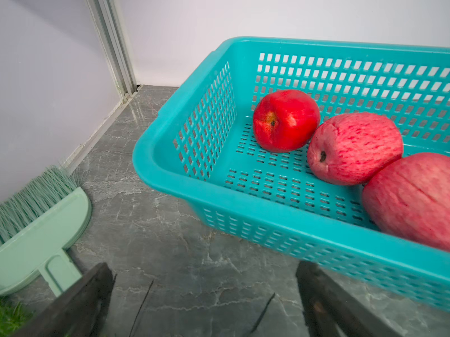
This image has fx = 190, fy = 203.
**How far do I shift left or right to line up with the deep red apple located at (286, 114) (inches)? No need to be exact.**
Right 4 in.

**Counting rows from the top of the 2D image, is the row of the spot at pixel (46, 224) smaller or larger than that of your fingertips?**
Smaller.

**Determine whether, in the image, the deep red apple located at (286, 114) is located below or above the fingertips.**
Above.

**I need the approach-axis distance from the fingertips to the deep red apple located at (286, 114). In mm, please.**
Around 157 mm.

